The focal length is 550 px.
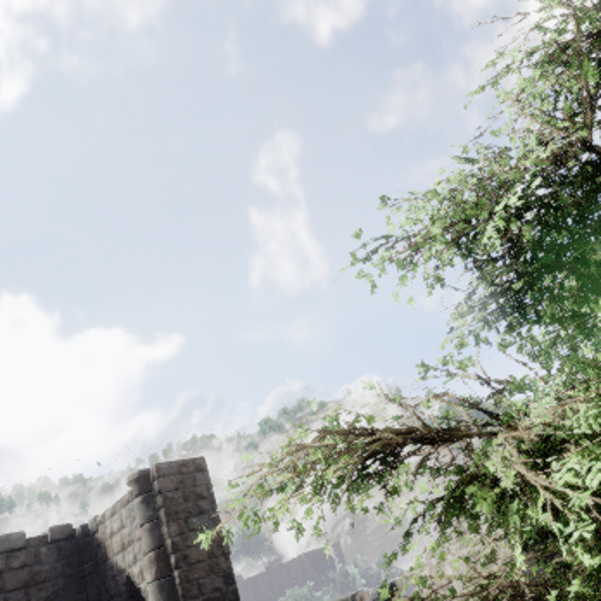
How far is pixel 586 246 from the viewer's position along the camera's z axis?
3.70 meters

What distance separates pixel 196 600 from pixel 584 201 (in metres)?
11.6

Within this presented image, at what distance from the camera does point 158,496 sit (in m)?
12.8

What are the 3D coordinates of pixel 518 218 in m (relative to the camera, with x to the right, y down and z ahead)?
(1.65, -0.60, 3.97)

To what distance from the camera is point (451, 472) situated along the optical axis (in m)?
3.56

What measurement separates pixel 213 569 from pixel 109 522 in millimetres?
4046

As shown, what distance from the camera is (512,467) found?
89.9 inches

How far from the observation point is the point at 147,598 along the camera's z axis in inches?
525

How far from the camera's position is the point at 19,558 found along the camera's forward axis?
49.6 feet

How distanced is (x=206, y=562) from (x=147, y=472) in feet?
7.95

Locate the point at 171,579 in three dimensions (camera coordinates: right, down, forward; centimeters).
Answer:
(-265, 603, 1213)

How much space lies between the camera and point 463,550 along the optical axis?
21852 mm

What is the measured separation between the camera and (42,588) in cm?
1503

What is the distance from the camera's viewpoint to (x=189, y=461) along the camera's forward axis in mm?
13545

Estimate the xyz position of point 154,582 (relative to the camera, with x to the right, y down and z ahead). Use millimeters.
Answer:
(-3004, 6077, 12113)
